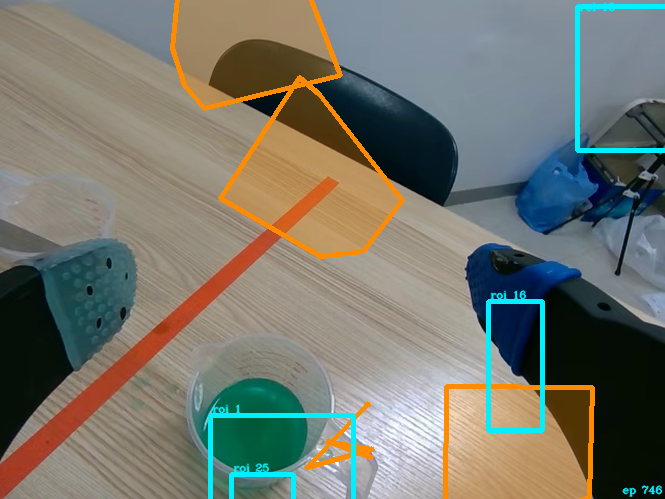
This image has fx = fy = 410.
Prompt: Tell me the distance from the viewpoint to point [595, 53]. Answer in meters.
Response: 1.377 meters

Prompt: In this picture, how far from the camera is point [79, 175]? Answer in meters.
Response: 0.471 meters

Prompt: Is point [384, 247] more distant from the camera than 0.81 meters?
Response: no

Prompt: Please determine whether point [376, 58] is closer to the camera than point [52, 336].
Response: no

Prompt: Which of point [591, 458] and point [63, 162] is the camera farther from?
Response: point [63, 162]

